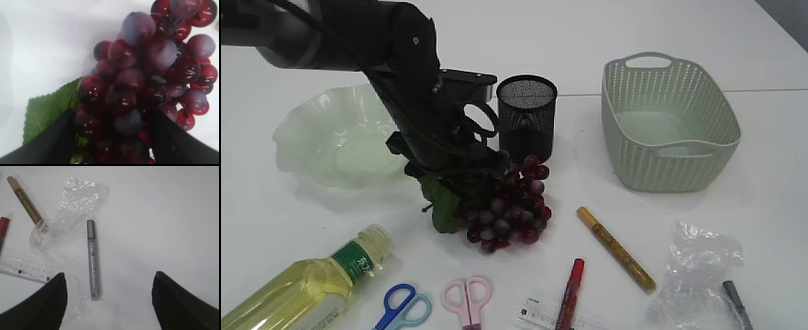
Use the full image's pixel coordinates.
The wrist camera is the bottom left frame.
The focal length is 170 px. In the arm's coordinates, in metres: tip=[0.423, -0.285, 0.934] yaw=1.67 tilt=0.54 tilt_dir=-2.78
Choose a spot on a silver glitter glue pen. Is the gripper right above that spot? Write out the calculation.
Silver glitter glue pen: at (93, 260)
Spot straight below the gripper: (121, 265)
Error right in the image ≈ -0.043 m
Error up in the image ≈ 0.009 m
Image right, in the arm's axes = (cos(yaw), sin(yaw)) = (cos(1.67), sin(1.67)) = (-0.099, 0.995)
Image up, in the arm's axes = (-sin(yaw), cos(yaw)) = (-0.995, -0.099)
Move = error right · image right + error up · image up = -0.043 · (-0.099, 0.995) + 0.009 · (-0.995, -0.099) = (-0.005, -0.044) m
Goal = tip + move = (0.423, -0.285) + (-0.005, -0.044) = (0.418, -0.329) m
Length of the move = √((-0.005)² + (-0.044)²) = 0.044 m
Lined up (within 0.02 m)? 0.044 ≥ 0.02, so no
